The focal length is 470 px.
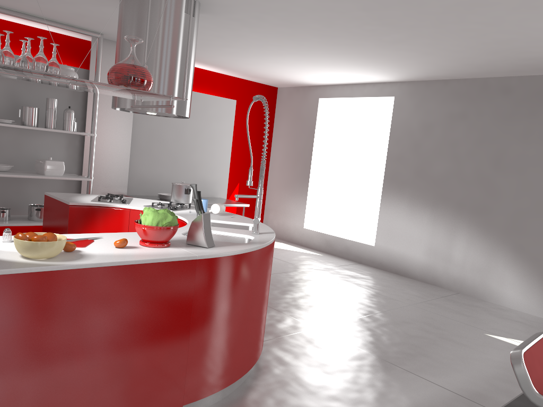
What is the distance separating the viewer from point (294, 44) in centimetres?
499

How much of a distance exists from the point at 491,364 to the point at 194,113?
16.3 ft

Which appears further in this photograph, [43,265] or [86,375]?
[86,375]

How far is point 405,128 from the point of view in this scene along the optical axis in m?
6.33

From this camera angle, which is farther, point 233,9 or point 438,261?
point 438,261

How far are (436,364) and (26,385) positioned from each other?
2.80m

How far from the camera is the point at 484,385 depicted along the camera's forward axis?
3.24 meters

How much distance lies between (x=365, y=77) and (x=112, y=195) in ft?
12.7

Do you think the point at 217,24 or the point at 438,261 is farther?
the point at 438,261

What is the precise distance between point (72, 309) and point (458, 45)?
397 cm

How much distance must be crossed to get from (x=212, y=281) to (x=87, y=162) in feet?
13.2

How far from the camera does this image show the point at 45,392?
192 cm

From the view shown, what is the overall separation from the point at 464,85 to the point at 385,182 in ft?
5.24

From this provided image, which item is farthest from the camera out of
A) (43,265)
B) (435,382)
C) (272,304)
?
(272,304)

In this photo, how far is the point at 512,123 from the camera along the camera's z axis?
5.32 metres

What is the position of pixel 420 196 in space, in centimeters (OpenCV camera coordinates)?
(195, -9, 616)

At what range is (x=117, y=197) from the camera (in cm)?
413

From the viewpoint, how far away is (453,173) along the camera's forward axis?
583 centimetres

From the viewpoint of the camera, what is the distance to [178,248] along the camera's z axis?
7.95ft

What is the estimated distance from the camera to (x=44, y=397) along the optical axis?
1919 mm

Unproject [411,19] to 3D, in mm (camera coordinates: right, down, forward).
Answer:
(1112, -1462, 3742)

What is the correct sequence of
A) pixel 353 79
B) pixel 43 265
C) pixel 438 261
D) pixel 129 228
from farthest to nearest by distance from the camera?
pixel 353 79 → pixel 438 261 → pixel 129 228 → pixel 43 265

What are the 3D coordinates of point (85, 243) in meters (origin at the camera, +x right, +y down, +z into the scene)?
(-0.90, 0.19, 2.29)
